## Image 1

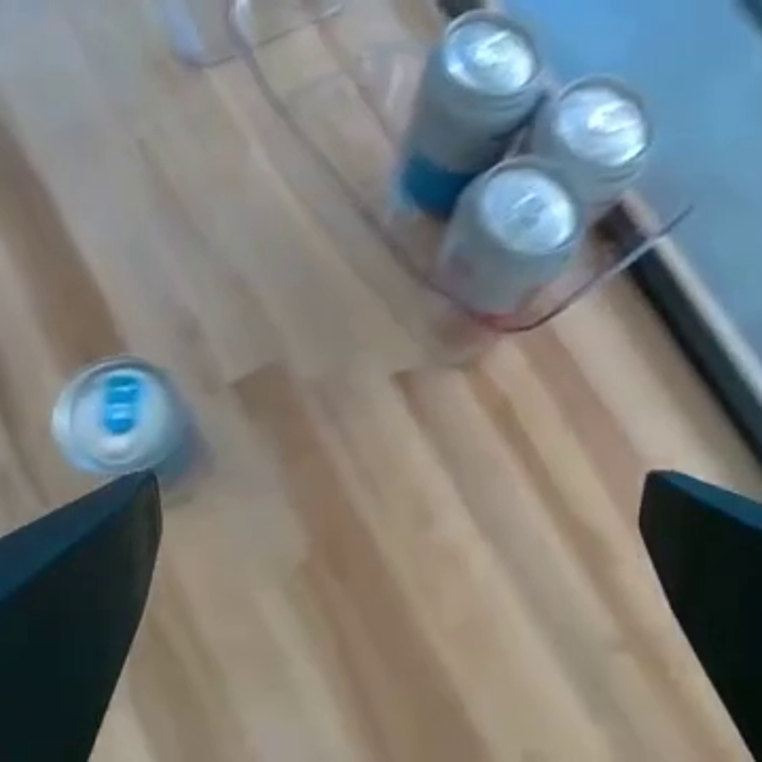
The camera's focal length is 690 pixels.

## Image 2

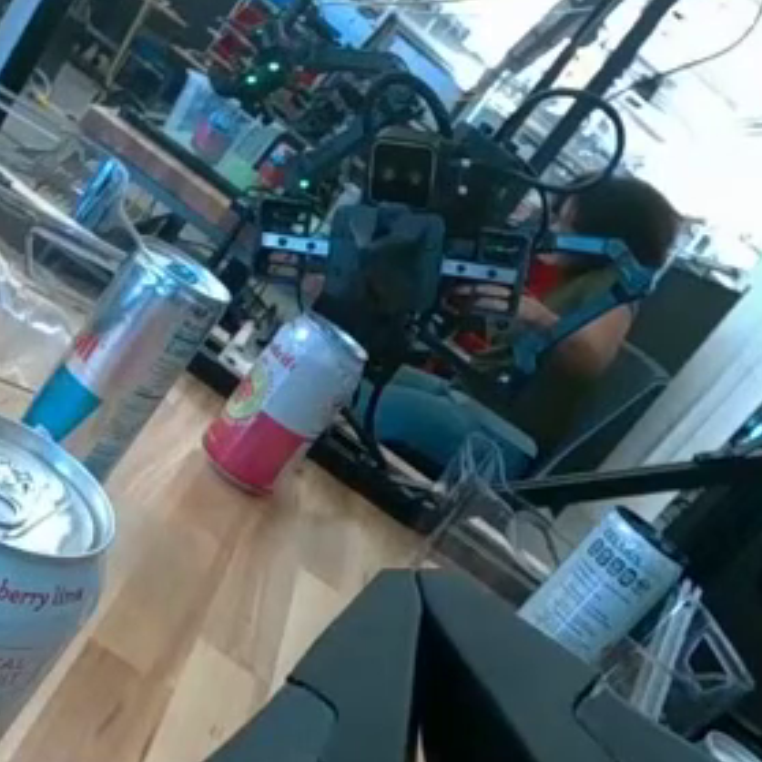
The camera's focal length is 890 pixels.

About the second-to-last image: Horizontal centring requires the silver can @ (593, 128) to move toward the left.
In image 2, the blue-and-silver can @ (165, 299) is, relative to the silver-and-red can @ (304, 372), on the left.
